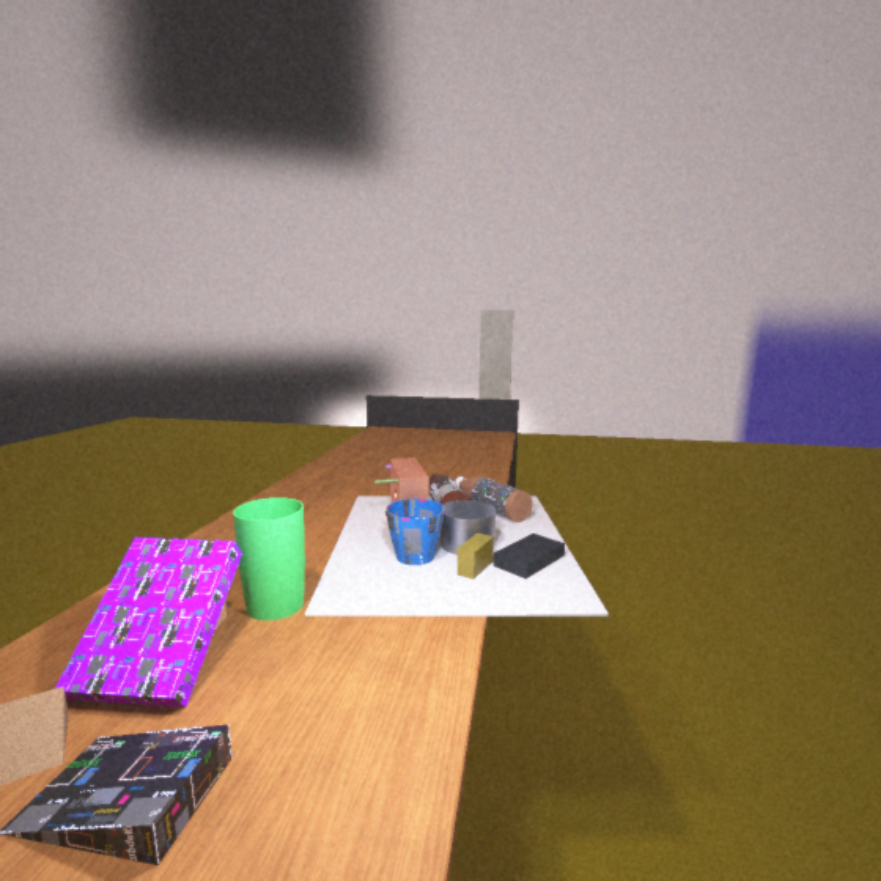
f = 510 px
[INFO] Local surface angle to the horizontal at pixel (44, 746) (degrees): 27
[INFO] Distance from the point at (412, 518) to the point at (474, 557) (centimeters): 12
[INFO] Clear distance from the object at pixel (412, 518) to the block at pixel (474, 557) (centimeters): 5
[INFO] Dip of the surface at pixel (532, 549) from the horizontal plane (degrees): 1
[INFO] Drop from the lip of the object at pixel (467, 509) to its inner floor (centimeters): 6
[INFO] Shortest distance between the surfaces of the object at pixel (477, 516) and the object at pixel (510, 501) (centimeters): 8
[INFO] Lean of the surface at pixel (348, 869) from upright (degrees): 90
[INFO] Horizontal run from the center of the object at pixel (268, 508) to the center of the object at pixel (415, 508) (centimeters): 25
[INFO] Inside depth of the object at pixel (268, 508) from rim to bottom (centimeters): 15
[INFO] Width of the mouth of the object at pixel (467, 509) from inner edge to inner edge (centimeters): 10
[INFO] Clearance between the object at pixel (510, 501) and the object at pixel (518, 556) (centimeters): 10
